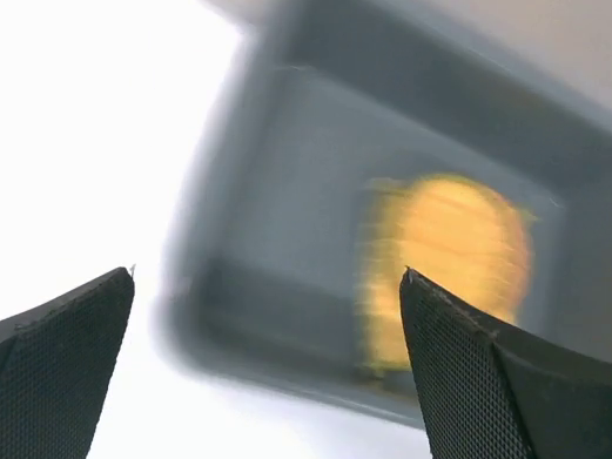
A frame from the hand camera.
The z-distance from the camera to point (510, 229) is 23.3 inches.
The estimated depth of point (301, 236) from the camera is 20.3 inches.
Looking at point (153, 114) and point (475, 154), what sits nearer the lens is point (153, 114).
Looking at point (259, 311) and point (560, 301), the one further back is point (560, 301).
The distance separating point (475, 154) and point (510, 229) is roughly 4.2 inches.
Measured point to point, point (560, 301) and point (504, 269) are 3.5 inches apart.
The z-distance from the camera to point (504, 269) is 22.7 inches.
